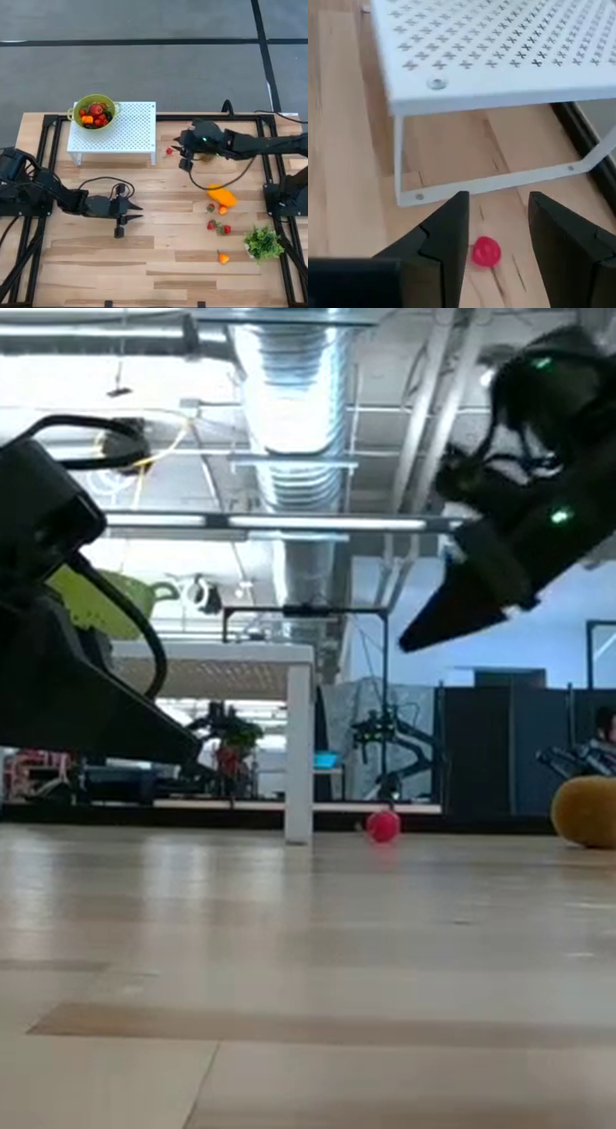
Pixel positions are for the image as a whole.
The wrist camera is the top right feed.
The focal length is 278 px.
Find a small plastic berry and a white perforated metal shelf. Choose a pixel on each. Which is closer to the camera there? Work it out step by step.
Small plastic berry: at (487, 251), depth ~ 23.0 cm
White perforated metal shelf: at (515, 51), depth ~ 18.1 cm
Comparison: 18.1 < 23.0
Closer to the camera: white perforated metal shelf
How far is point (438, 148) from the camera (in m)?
0.290
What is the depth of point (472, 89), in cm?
15.1
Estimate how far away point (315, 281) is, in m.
0.035
